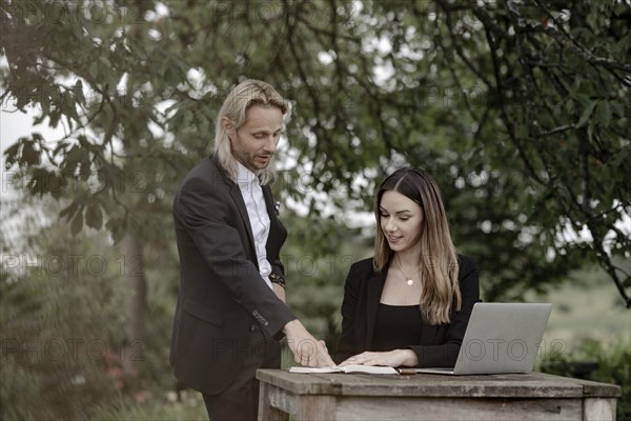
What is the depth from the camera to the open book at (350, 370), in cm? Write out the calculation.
Edges: (289, 368), (397, 370)
Real size across the view: about 34.2 cm
Size in pixels = sqrt((397 - 289)^2 + (370 - 368)^2) = 108 px
Focal length: about 950 px
Distance from the camera = focal length * real size / size in pixels = 950 * 34.2 / 108 = 300.8 cm
